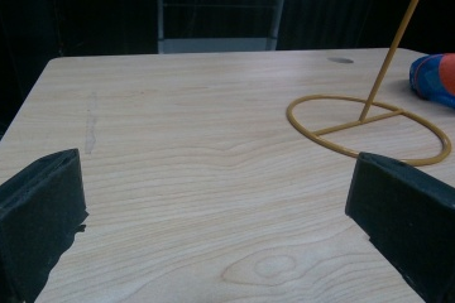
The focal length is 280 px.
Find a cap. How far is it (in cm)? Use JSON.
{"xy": [436, 76], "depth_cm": 35.3}
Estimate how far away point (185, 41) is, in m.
1.75
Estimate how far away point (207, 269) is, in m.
0.15
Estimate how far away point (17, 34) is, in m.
1.18
